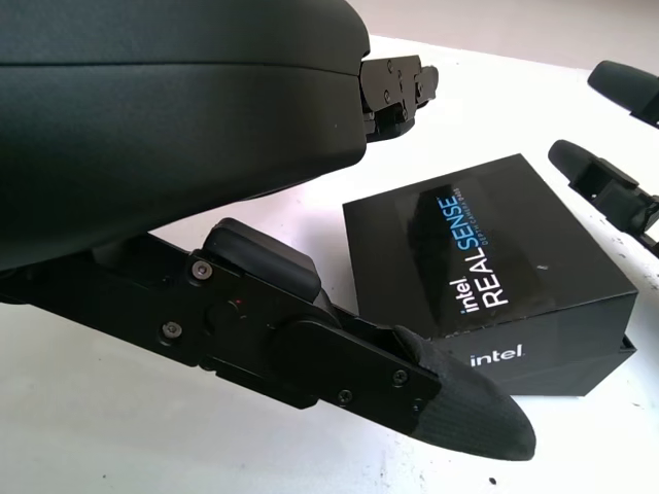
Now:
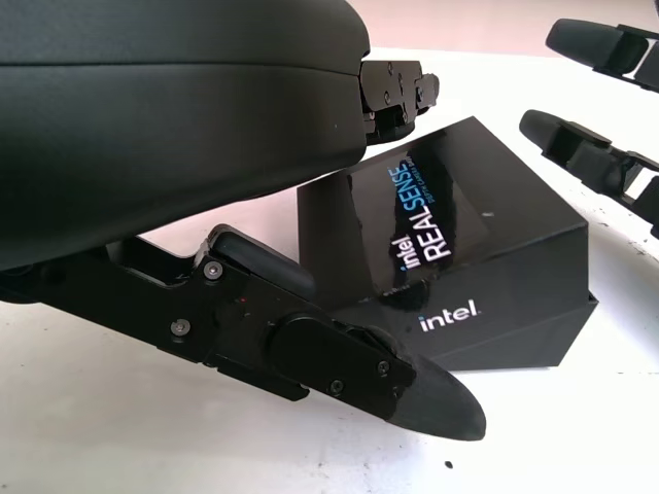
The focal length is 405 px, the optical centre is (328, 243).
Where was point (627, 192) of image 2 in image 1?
[647, 233]
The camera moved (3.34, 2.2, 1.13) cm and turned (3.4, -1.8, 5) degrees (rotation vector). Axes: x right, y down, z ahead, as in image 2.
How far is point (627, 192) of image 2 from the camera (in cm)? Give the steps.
Match in image 1: (647, 233)
Lens distortion: small
With the camera's turn undone = (647, 233) rotated by (-3.4, 1.8, -5) degrees = (666, 228)
Disparity in x = 666 − 627 = 39 px
Pixels from centre = 666 − 328 = 338 px
Depth = (focal length × move right − pixels from centre × move ahead) / disparity = (405 × 3.34 − 338 × 1.13) / 39 = (1352.7 − 381.94) / 39 = 970.76 / 39 = 24.9 cm
